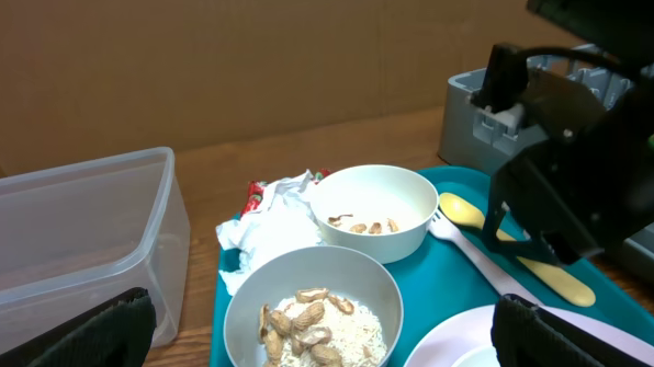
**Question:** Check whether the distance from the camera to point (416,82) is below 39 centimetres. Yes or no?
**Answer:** No.

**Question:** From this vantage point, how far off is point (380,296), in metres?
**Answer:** 0.261 metres.

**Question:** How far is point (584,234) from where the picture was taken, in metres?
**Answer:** 0.182 metres.

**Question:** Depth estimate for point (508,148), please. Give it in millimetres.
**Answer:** 369 millimetres.

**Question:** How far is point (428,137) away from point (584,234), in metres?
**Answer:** 0.372 metres.

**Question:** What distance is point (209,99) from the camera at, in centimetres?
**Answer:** 57.0 centimetres.

